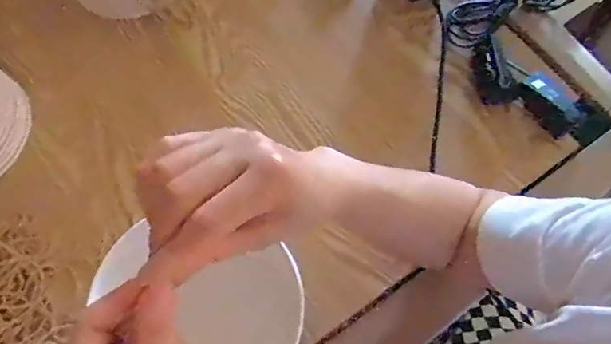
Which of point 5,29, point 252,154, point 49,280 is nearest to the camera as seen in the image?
point 252,154

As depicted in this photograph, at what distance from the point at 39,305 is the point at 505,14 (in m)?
0.605

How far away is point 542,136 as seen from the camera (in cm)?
54.1

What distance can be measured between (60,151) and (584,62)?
2.075ft

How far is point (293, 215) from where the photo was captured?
0.264 metres

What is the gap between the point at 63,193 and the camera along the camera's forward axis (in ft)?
1.820

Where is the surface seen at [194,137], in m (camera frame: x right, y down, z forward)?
(-0.061, -0.019, 0.268)

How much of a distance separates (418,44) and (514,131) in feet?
0.497

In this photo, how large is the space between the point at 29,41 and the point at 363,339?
1.791 ft

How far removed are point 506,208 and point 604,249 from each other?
9.7 cm

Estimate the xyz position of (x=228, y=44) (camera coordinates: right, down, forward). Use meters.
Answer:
(-0.095, -0.158, 0.606)

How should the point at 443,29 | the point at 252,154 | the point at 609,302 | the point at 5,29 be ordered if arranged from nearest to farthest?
the point at 252,154
the point at 609,302
the point at 443,29
the point at 5,29

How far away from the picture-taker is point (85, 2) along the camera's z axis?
2.039 ft

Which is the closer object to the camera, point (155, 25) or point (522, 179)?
point (522, 179)

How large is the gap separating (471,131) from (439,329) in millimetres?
222

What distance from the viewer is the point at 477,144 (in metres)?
0.550

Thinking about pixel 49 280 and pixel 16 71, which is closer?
pixel 49 280

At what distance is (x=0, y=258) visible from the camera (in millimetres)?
506

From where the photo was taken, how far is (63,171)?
1.863ft

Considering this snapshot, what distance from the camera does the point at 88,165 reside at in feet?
1.881

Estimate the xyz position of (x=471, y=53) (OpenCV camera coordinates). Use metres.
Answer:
(0.193, -0.137, 0.562)

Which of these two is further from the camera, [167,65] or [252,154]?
[167,65]

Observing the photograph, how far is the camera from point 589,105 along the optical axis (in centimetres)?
54.9
